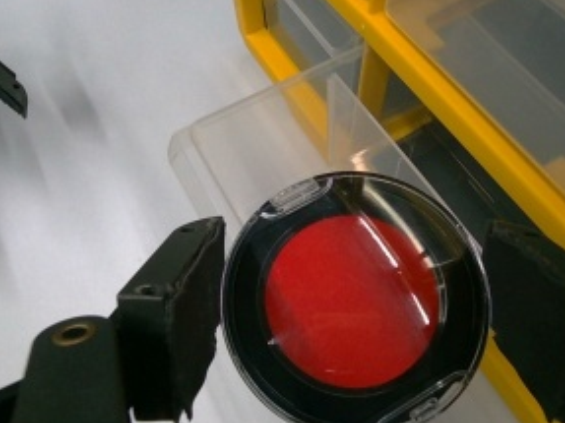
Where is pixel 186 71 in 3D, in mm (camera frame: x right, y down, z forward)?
(-72, -106, 329)

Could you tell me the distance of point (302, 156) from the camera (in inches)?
11.29

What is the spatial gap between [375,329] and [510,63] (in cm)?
10.1

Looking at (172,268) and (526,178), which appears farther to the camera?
(526,178)

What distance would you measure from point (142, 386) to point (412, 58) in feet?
0.491

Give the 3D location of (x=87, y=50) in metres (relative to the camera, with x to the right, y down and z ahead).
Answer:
(-0.152, -0.127, 0.345)

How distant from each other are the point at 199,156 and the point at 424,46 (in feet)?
0.312

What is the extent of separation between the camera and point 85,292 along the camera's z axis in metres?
0.255

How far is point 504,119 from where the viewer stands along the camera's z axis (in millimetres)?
140

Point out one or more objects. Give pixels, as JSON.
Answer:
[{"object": "clear lid", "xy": [357, 319]}]

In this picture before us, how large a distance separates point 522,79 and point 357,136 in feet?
0.272

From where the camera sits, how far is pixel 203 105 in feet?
1.026

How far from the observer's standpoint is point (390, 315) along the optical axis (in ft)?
0.265

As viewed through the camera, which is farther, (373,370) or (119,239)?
(119,239)

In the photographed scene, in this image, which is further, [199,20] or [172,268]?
[199,20]

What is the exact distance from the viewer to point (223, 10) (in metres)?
0.357

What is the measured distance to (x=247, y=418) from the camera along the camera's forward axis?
0.219m

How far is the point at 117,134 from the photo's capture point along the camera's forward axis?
12.03 inches
